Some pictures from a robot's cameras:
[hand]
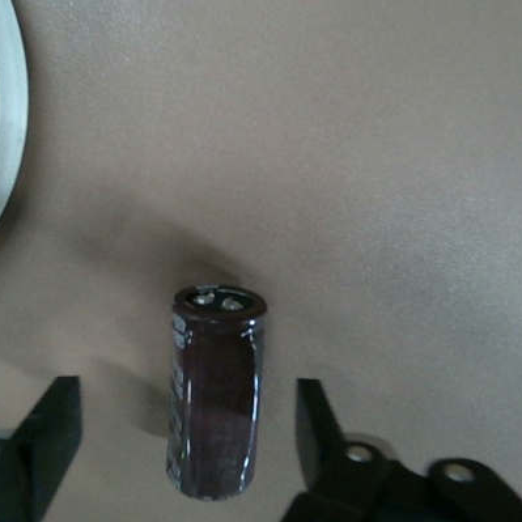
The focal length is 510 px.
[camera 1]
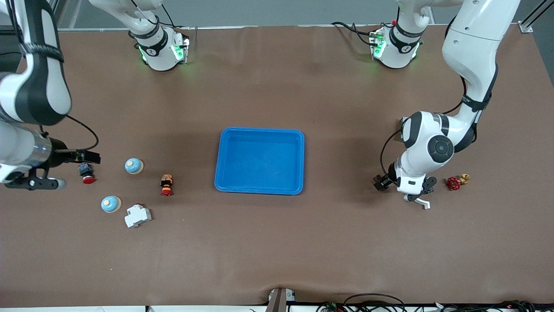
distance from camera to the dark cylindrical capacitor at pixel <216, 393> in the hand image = 14.8 cm
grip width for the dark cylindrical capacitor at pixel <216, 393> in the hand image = 2.7 cm
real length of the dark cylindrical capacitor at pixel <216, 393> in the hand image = 6.6 cm
